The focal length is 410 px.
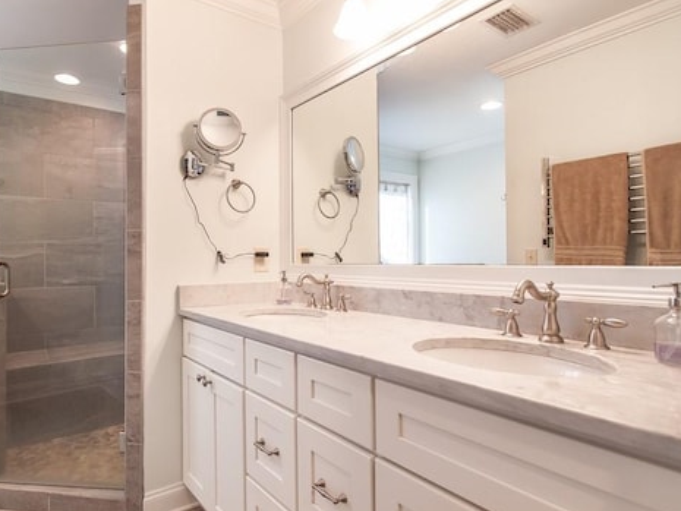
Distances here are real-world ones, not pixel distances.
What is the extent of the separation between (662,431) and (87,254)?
2.28 m

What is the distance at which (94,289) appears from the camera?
6.60 feet

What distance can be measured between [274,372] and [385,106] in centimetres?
115

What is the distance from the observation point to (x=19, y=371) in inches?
73.2

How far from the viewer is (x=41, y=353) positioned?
1949 millimetres

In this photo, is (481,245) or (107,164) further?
(107,164)

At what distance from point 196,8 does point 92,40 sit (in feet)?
3.35

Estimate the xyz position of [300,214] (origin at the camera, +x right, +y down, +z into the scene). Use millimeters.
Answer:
(-210, -207, 2037)

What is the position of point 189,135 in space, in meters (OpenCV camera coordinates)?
(-0.69, -0.54, 1.77)

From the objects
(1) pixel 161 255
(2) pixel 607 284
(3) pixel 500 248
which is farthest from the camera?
(1) pixel 161 255

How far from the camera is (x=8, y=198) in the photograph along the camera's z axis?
74.7 inches

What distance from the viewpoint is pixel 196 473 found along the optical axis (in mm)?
1584

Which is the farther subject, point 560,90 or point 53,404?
point 53,404

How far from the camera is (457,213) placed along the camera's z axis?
144 centimetres

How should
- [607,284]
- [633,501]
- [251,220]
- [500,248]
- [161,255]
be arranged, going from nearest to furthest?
[633,501], [607,284], [500,248], [161,255], [251,220]

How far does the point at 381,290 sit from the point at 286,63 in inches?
51.6

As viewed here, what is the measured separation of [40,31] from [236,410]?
96.0 inches

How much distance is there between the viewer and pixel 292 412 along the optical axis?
111 centimetres

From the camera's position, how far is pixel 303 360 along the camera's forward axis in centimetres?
107

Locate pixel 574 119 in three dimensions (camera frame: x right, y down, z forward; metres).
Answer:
(0.63, -0.37, 1.18)

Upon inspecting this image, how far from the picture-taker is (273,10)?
6.75ft

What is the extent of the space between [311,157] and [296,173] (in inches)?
4.5

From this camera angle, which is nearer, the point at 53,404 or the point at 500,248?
the point at 500,248
